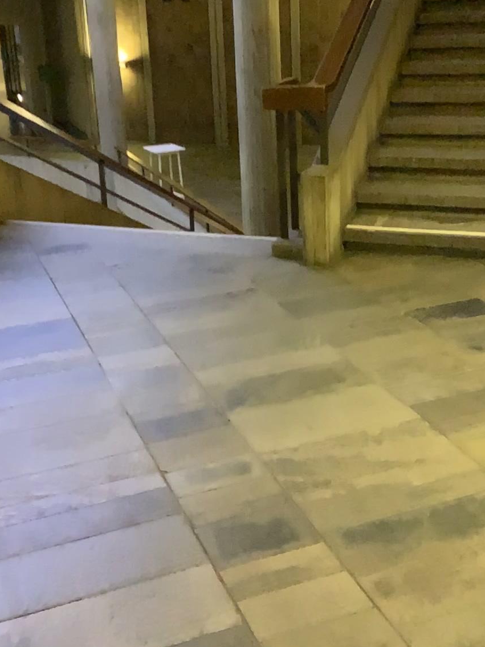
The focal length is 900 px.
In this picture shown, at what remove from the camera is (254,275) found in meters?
4.54

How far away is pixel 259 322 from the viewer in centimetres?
394

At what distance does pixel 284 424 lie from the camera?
3078 mm

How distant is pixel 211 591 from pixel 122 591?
222 millimetres

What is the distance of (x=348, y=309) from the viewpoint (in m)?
4.05

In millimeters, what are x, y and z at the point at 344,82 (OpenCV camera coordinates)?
(550, -1299, 4798)

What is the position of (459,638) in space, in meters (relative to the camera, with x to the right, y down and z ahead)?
(0.49, 0.71, 2.09)

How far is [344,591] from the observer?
226cm

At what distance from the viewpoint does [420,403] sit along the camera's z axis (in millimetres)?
3169

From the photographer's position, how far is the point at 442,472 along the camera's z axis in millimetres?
2745

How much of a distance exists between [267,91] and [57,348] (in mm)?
1714

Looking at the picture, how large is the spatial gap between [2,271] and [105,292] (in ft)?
2.35

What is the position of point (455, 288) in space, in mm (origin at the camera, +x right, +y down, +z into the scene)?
(1003, -166, 4238)

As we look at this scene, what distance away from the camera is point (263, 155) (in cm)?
478

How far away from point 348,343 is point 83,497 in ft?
4.58

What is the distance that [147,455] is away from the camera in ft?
9.61
